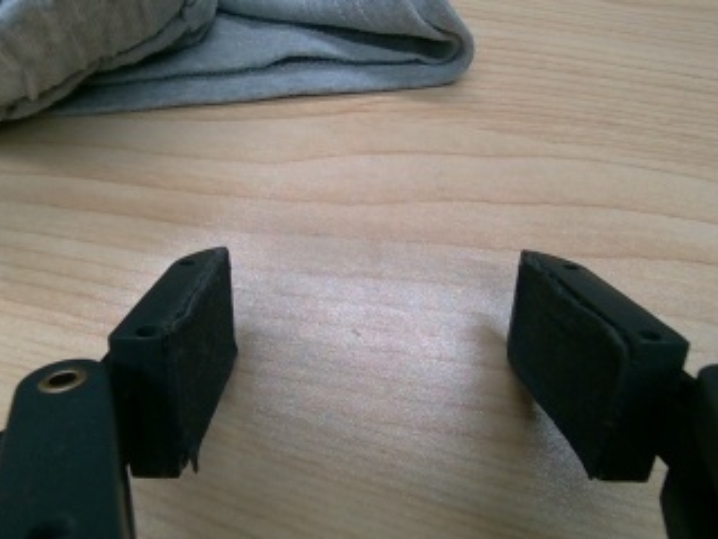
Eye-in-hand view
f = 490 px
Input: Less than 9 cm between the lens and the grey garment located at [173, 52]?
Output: No
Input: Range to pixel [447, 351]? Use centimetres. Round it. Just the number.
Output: 11
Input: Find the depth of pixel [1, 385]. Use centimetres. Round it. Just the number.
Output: 10
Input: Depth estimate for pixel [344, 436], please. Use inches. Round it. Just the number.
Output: 4
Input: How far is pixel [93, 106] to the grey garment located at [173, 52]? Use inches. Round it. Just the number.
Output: 1
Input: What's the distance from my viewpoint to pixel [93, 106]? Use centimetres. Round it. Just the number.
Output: 14
